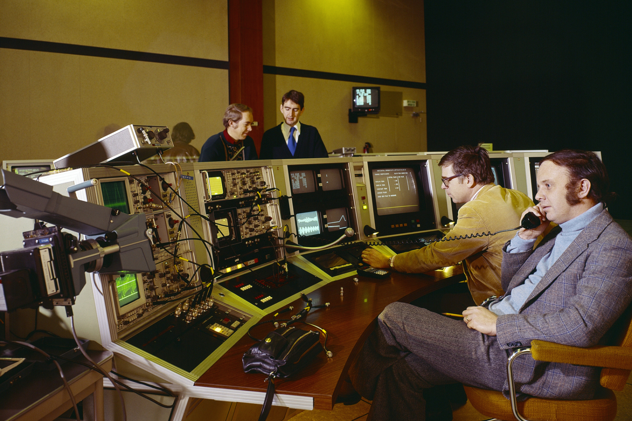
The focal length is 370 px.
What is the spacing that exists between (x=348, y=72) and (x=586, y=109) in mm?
3236

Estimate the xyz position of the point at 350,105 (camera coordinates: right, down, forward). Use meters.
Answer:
(0.54, -1.67, 5.93)

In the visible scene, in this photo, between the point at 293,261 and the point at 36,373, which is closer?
the point at 36,373

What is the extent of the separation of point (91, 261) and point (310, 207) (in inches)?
53.3

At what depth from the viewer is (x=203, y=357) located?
1.14 metres

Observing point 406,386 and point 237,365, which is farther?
point 406,386

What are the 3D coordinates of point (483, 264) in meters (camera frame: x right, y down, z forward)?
(0.87, 0.28, 1.95)

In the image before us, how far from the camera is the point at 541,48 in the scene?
16.3ft

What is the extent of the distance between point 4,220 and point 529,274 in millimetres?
1956

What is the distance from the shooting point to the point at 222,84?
4.67 meters

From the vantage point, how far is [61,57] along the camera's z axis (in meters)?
3.79

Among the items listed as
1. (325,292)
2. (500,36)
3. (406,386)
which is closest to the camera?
(406,386)

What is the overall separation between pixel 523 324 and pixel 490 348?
0.16m

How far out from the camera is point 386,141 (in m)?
6.41

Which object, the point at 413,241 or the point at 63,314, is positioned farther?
the point at 413,241

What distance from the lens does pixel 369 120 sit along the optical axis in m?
6.16

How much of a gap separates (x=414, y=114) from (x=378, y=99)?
1128mm

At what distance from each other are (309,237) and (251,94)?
3.11 metres

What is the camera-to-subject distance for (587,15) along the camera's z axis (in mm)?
4516

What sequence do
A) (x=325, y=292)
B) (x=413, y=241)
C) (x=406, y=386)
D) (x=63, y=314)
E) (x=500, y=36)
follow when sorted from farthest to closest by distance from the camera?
1. (x=500, y=36)
2. (x=413, y=241)
3. (x=325, y=292)
4. (x=406, y=386)
5. (x=63, y=314)

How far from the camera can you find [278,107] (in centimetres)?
524

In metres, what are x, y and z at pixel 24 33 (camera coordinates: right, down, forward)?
(-2.82, -1.71, 3.62)

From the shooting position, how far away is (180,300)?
1444mm
